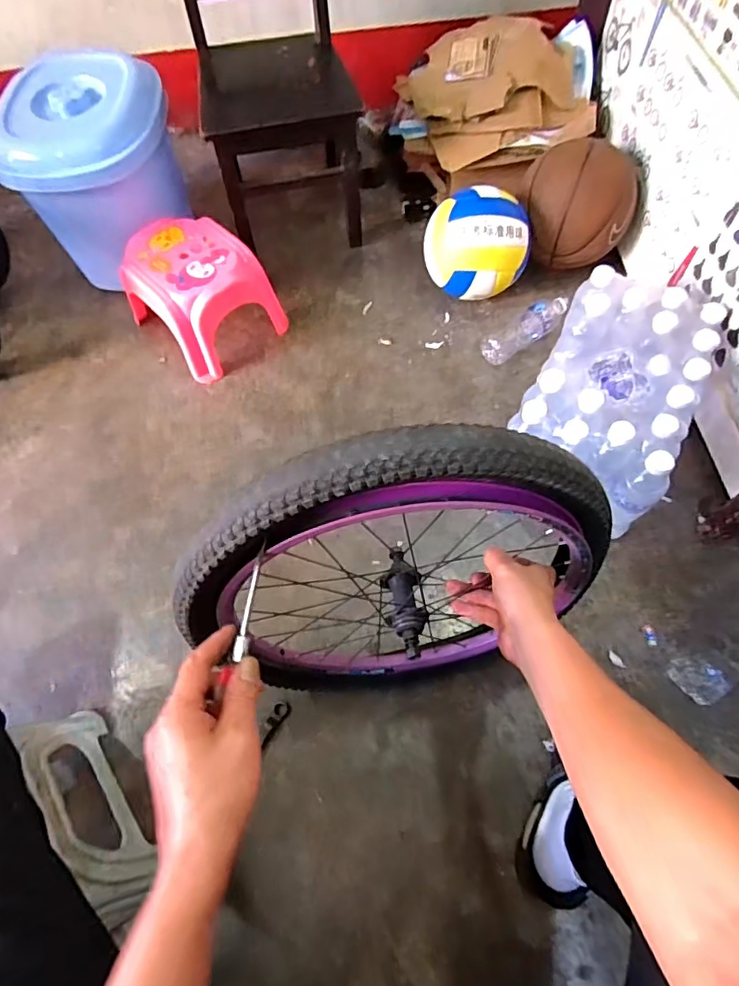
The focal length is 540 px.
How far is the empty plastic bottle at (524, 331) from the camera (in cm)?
108.8
